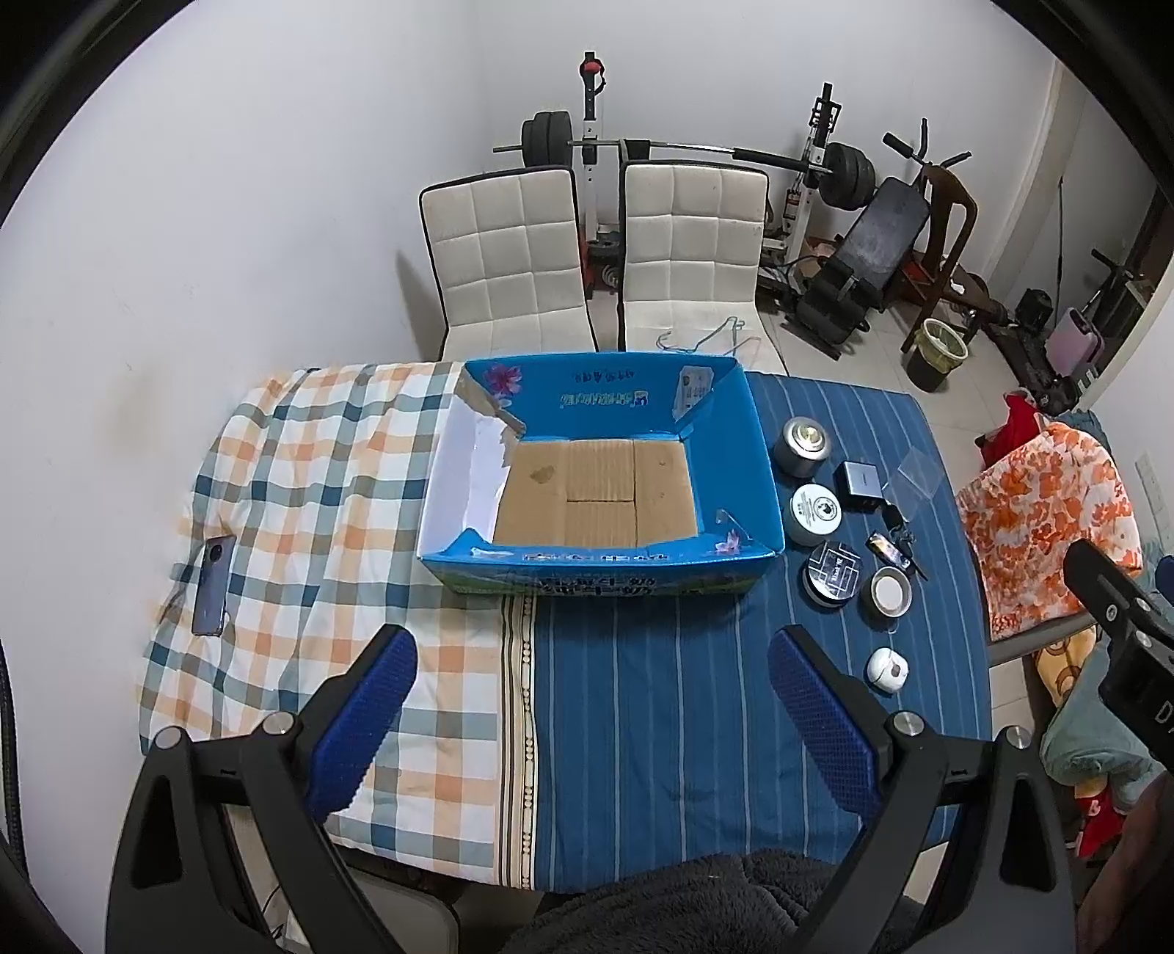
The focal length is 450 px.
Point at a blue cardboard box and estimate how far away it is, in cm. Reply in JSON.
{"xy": [646, 402], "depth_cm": 52.8}
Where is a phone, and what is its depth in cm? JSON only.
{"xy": [878, 541], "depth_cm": 48.1}
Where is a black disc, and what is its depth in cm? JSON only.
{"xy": [560, 133], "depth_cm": 129.3}
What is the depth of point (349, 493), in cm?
53.0
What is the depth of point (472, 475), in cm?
50.2
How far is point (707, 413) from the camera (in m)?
0.520
